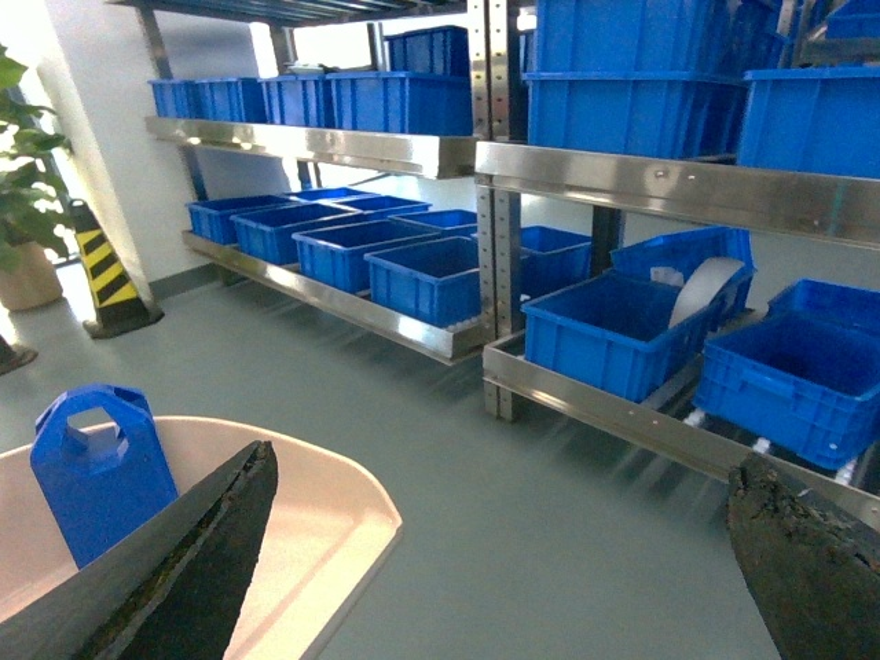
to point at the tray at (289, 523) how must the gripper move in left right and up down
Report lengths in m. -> 0.092 m to the left and 0.148 m down
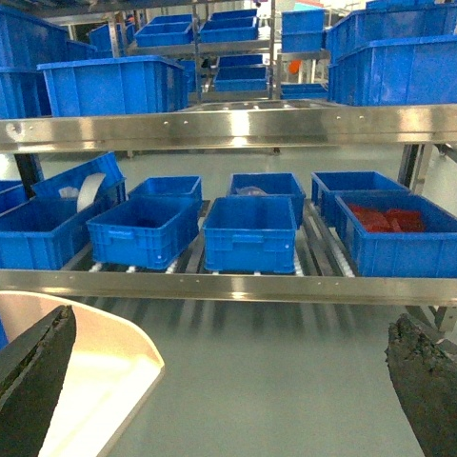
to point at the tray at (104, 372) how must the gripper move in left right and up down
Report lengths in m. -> 0.075 m to the left and 0.150 m down
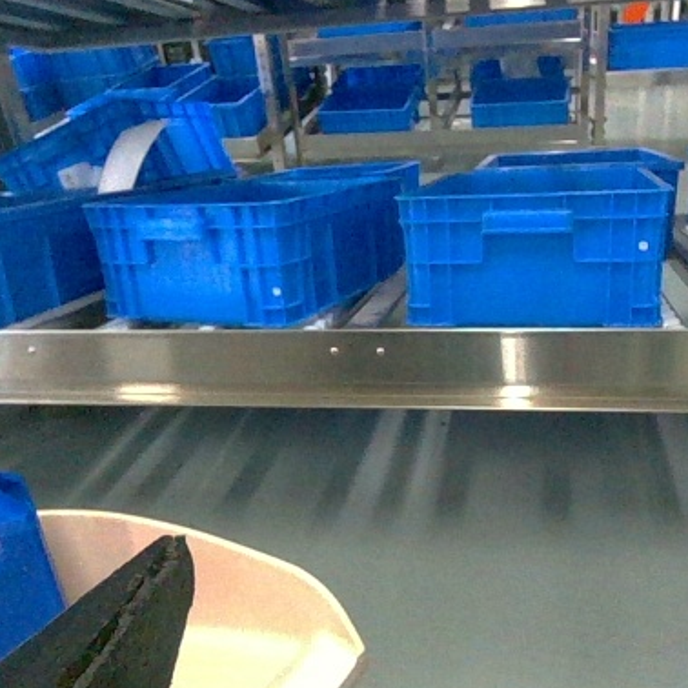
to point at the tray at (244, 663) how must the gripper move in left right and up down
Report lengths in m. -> 0.075 m to the left and 0.148 m down
